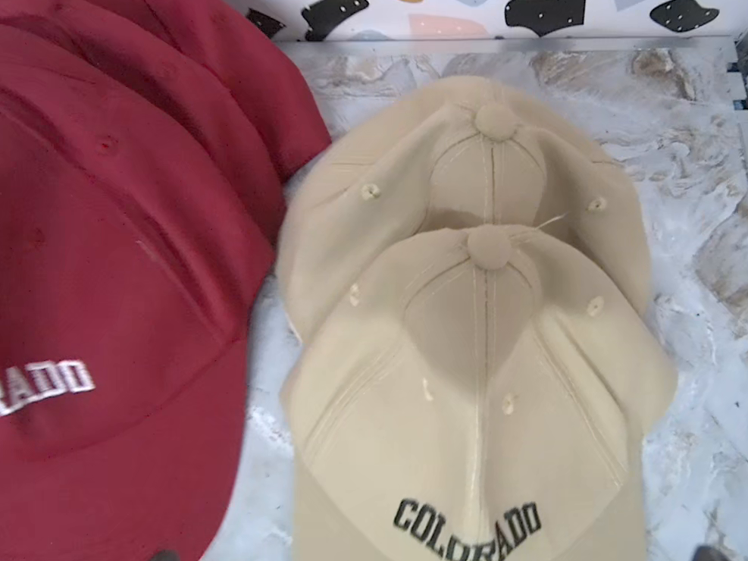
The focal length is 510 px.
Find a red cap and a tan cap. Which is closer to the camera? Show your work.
Red cap: pixel (61, 249), depth ≈ 21.5 cm
Tan cap: pixel (480, 388), depth ≈ 19.1 cm
Comparison: 19.1 < 21.5
Closer: tan cap
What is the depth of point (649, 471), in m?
0.279
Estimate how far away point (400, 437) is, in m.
0.207
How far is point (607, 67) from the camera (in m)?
0.354
